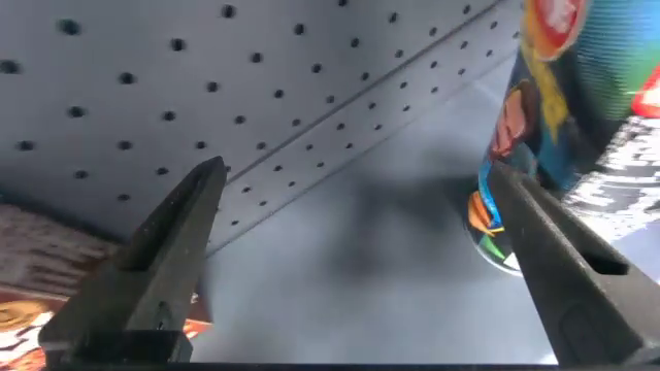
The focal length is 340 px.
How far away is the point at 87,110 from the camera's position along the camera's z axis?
0.138 meters

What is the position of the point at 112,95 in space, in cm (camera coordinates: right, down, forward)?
(-8.8, -3.7, 13.9)

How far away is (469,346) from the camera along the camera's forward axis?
0.183 m

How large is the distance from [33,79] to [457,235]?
21.5 cm

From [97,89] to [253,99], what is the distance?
2.60 inches

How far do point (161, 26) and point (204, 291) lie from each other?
0.566 feet

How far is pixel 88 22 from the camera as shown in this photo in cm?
11.9

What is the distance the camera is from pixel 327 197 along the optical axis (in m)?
0.246

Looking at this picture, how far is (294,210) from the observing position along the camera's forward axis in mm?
248

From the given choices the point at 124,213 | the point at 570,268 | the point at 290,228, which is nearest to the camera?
the point at 570,268

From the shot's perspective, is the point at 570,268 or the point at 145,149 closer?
the point at 570,268

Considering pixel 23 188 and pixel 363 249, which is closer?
pixel 23 188

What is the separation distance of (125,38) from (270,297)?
163mm

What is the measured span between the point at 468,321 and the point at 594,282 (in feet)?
0.419

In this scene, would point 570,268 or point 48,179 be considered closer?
point 570,268

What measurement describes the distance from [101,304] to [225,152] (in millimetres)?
128

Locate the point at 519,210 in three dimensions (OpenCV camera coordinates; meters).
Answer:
(0.057, 0.008, 0.103)

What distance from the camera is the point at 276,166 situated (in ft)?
0.727

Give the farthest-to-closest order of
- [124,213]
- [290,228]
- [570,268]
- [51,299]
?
[290,228], [124,213], [51,299], [570,268]

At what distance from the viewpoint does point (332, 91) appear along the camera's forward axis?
0.645 ft

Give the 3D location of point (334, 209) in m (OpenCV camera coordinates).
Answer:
(0.003, 0.017, 0.240)

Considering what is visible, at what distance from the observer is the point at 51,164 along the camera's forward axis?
0.477 feet

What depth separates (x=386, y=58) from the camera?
199mm
